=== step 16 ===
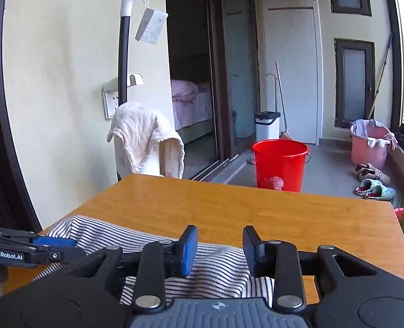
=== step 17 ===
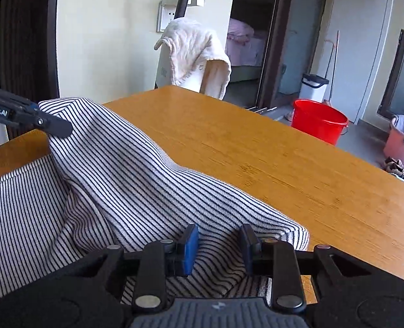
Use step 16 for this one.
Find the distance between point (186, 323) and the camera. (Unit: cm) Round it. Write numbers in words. Five centimetres
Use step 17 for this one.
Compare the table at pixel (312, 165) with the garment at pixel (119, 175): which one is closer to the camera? The garment
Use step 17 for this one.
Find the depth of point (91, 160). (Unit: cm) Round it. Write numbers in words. Twenty-one centimetres
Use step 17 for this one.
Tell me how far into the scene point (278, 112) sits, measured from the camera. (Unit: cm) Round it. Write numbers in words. One hundred ninety-two centimetres
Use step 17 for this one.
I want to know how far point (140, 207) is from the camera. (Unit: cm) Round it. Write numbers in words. Sixteen centimetres
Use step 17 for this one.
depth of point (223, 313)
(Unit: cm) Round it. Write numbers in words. Five centimetres
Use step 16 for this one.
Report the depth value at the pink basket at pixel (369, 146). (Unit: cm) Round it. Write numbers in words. One hundred fifty-seven centimetres
